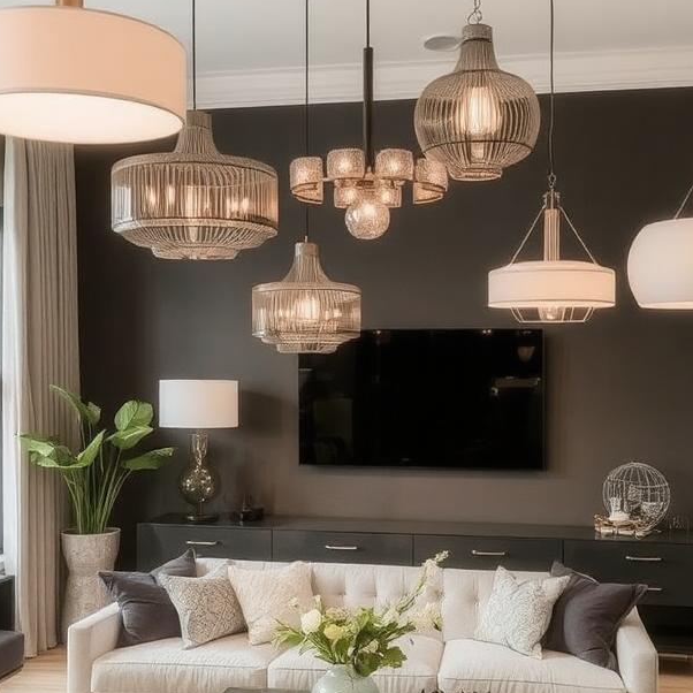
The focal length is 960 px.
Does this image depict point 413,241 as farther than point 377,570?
Yes

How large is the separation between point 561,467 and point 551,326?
2.69 ft

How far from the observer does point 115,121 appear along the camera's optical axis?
172cm

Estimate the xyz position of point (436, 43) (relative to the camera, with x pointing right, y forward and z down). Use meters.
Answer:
(0.48, 5.15, -1.62)

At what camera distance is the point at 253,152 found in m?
5.90

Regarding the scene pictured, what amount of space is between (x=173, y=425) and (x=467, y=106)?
10.9 feet

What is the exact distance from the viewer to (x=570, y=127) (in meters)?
5.51

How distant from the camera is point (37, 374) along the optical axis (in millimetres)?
5485

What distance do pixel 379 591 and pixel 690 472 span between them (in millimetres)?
2124

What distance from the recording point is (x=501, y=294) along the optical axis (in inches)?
112

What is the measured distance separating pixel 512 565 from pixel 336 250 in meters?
2.11

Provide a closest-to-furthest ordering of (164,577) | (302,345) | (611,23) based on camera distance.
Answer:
(302,345)
(164,577)
(611,23)

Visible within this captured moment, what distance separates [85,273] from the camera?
6.08 m

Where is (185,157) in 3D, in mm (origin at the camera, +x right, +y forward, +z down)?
(-378, 2275, -446)

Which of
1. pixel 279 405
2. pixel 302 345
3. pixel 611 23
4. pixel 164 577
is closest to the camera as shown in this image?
pixel 302 345

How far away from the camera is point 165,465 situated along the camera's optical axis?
597 centimetres

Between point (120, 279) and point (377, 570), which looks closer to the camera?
point (377, 570)

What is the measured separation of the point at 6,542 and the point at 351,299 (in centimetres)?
312

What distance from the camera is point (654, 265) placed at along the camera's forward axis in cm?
222

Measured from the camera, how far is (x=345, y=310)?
3.12 m

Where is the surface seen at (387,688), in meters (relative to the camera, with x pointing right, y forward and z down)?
(0.16, 3.60, 1.30)

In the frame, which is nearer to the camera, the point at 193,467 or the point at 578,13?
the point at 578,13

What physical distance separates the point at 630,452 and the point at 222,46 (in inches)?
126
